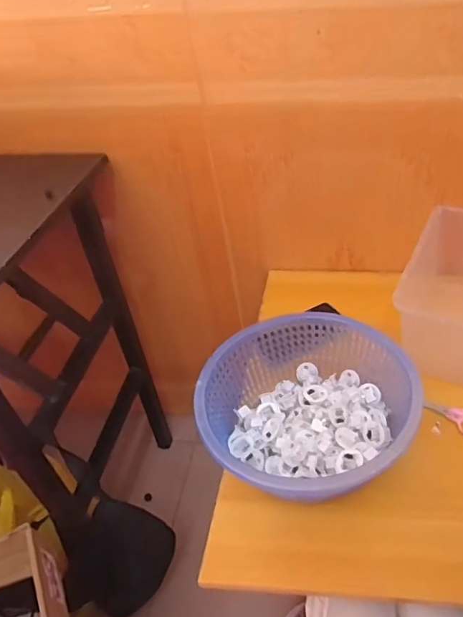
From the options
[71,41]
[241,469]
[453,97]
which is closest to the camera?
[241,469]

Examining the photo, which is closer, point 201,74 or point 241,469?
point 241,469

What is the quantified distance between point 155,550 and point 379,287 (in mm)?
638

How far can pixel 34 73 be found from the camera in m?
0.82

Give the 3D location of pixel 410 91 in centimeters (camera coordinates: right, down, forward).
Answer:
(26.9, -32.1, 69.7)

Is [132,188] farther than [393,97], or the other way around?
[132,188]

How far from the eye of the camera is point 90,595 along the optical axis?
853mm

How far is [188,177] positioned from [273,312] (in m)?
0.28

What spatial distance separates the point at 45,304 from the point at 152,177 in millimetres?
284

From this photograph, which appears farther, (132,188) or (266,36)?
(132,188)

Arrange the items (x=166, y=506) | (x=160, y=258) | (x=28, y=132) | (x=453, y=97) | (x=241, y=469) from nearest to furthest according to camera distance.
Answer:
(x=241, y=469) → (x=453, y=97) → (x=28, y=132) → (x=160, y=258) → (x=166, y=506)

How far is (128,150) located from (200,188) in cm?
13.1

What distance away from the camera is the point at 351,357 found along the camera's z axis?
0.68m

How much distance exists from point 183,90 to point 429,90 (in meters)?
0.37

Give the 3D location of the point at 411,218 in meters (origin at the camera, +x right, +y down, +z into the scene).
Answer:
(0.317, -0.156, 0.802)

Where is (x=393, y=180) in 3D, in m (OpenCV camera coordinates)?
(0.276, -0.213, 0.779)

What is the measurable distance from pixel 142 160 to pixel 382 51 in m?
0.43

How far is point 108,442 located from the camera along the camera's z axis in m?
0.94

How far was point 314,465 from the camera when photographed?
21.35 inches

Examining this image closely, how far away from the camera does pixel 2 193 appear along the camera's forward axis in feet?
2.90

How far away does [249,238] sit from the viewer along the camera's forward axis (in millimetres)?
921

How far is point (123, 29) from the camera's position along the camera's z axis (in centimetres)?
74.3

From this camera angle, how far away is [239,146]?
0.80 m
